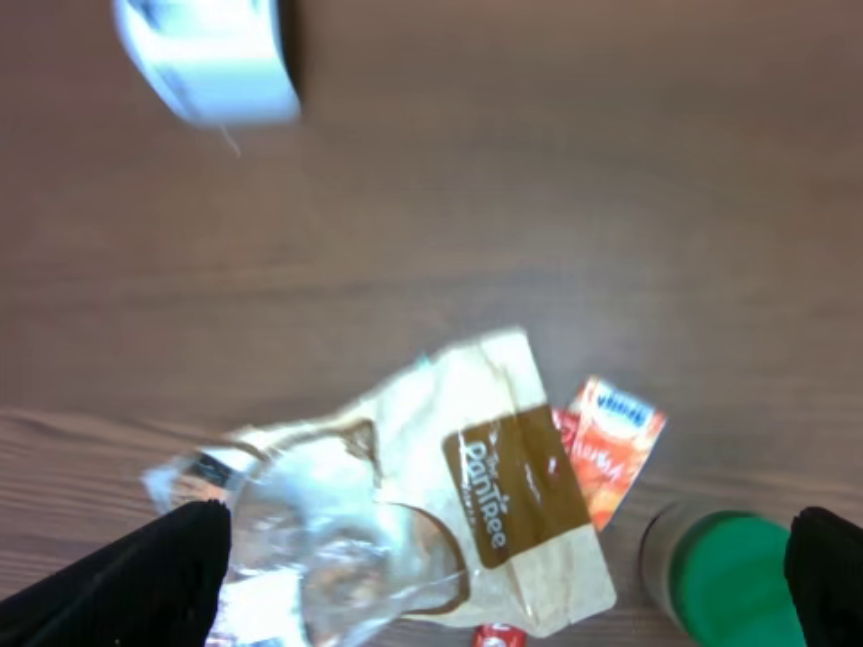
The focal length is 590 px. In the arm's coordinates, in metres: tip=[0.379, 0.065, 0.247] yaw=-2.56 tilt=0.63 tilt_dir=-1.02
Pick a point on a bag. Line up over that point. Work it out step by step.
Bag: pixel (462, 486)
Spot straight below the gripper: (503, 469)
Gap right in the image: about -0.021 m
Gap up in the image: about -0.008 m
Image right, in the arm's axes = (cos(yaw), sin(yaw)) = (cos(-2.56), sin(-2.56)) = (-0.836, -0.549)
Image up, in the arm's axes = (-sin(yaw), cos(yaw)) = (0.549, -0.836)
Move = gap right * image right + gap up * image up = -0.021 * (-0.836, -0.549) + (-0.008) * (0.549, -0.836) = (0.013, 0.018) m
Goal = tip + move = (0.379, 0.065) + (0.013, 0.018) = (0.392, 0.083) m
Distance to move = sqrt(0.013^2 + 0.018^2) = 0.022 m
Lined up before the move (within 0.02 m)? 0.022 >= 0.02, so no
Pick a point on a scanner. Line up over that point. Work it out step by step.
Scanner: pixel (211, 53)
Spot straight below the gripper: (503, 469)
Gap right in the image: about -0.178 m
Gap up in the image: about 0.240 m
Image right, in the arm's axes = (cos(yaw), sin(yaw)) = (cos(-2.56), sin(-2.56)) = (-0.836, -0.549)
Image up, in the arm's axes = (-sin(yaw), cos(yaw)) = (0.549, -0.836)
Move = gap right * image right + gap up * image up = -0.178 * (-0.836, -0.549) + 0.240 * (0.549, -0.836) = (0.281, -0.103) m
Goal = tip + move = (0.379, 0.065) + (0.281, -0.103) = (0.660, -0.038) m
Distance to move = sqrt(0.281^2 + (-0.103)^2) = 0.299 m
Lined up before the move (within 0.02 m)? 0.299 >= 0.02, so no
